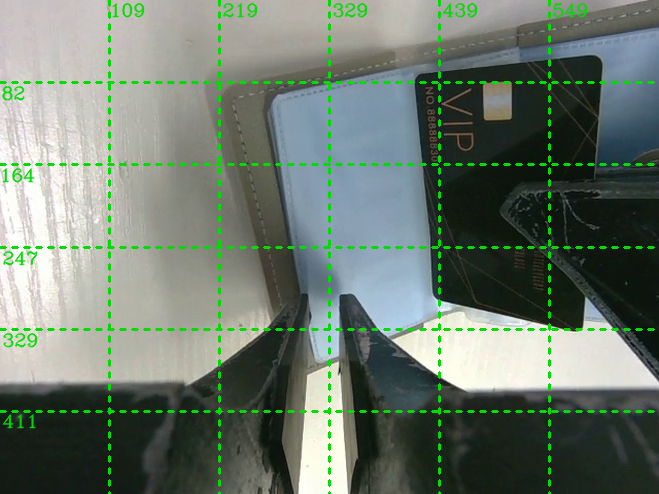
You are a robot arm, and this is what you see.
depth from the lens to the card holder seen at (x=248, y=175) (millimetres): 138
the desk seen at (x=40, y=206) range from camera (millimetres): 120
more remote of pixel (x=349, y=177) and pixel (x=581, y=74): pixel (x=349, y=177)
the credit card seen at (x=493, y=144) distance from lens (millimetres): 140
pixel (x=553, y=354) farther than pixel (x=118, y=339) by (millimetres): 79
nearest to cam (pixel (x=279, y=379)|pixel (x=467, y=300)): pixel (x=279, y=379)
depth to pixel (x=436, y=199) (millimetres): 158
